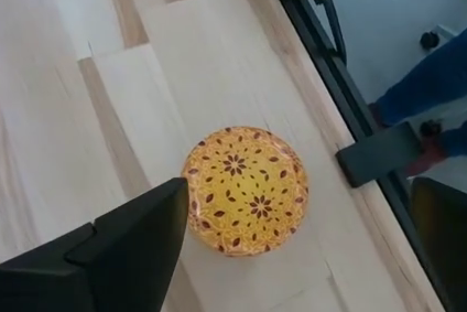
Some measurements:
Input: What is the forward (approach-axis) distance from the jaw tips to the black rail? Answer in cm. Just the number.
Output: 13.8
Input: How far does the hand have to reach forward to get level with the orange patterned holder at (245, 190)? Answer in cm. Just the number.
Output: 5.2
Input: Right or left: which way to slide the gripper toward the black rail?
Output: right
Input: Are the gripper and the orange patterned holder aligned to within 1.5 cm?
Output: no
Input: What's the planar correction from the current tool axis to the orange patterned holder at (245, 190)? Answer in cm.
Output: left by 2.2, down by 2.6
